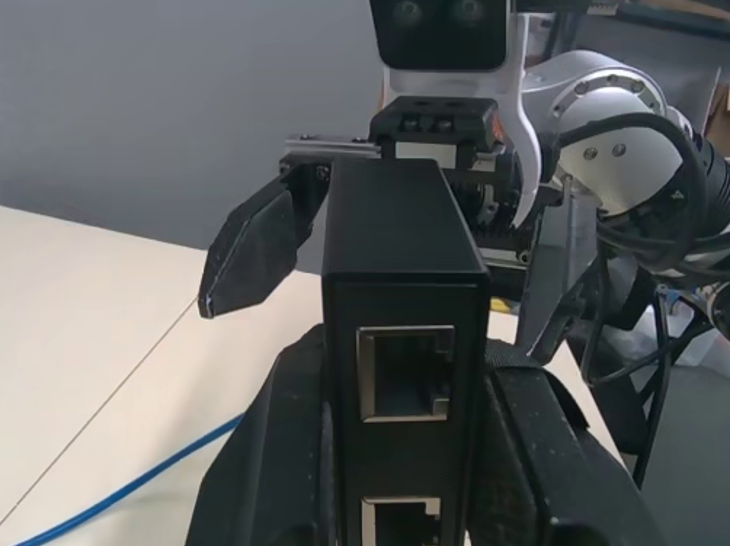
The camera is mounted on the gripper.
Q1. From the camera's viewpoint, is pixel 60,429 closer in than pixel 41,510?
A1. No.

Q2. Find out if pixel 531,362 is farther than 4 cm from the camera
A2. Yes.

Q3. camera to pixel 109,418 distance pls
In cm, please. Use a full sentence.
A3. The image puts pixel 109,418 at a depth of 39.1 cm.

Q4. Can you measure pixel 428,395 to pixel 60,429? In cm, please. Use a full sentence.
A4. Pixel 428,395 and pixel 60,429 sit about 38.0 cm from each other.

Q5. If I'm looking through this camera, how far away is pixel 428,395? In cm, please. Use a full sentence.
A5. By my estimate, pixel 428,395 is 7.5 cm from the camera.

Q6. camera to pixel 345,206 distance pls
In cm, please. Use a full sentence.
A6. The estimated depth of pixel 345,206 from the camera is 9.5 cm.

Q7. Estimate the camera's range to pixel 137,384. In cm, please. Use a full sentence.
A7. The distance from the camera to pixel 137,384 is 43.4 cm.

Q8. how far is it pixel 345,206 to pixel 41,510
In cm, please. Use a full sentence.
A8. The distance separating pixel 345,206 and pixel 41,510 is roughly 31.5 cm.

